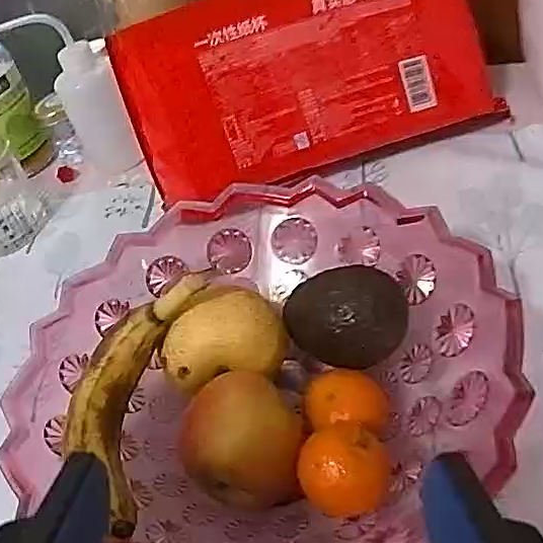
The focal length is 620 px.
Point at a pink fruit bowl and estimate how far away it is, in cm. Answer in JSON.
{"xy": [477, 252], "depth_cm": 31.2}
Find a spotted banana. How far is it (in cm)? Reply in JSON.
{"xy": [102, 394], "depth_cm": 31.4}
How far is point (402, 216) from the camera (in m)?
0.35
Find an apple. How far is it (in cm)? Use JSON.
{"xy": [239, 440], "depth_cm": 27.8}
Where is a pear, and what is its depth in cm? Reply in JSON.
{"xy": [229, 338], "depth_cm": 32.5}
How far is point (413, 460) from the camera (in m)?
0.29
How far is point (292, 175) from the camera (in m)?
0.47
